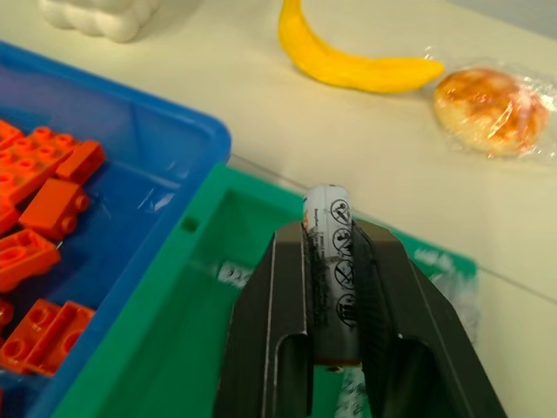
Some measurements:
the point at (216, 195) depth from viewpoint (inches): 5.6
dist the point at (216, 195) to the point at (43, 234) (inches): 4.7
the point at (443, 277) to the point at (18, 375) dist (inches): 7.4
